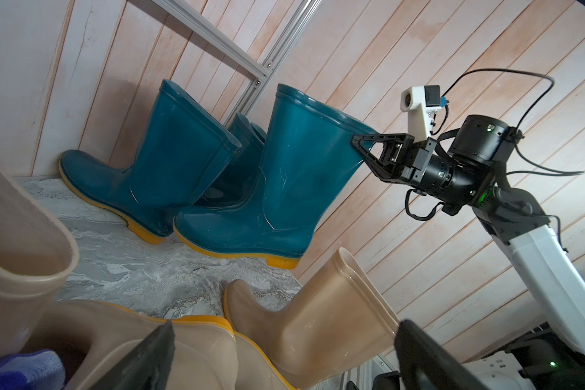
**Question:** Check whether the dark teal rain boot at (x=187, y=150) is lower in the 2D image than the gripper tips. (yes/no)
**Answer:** no

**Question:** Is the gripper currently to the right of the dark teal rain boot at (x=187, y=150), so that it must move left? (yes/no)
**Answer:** yes

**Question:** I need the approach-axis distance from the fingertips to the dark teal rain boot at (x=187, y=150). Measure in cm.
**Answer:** approx. 34.5 centimeters

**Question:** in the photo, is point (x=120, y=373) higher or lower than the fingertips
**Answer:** lower

